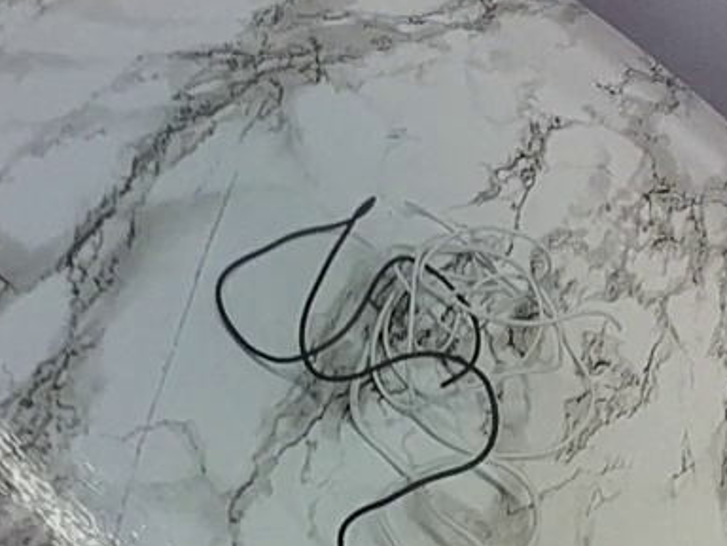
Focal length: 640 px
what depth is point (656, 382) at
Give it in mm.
Estimated at 266 mm.
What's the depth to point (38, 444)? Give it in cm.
It's about 18.2 cm away.
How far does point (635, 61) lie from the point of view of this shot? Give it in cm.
That's 41.7 cm.
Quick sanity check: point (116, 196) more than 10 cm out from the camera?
yes
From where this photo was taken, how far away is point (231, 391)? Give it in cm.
Roughly 21.1 cm.
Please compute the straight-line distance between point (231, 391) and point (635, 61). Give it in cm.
I'd say 37.1 cm.
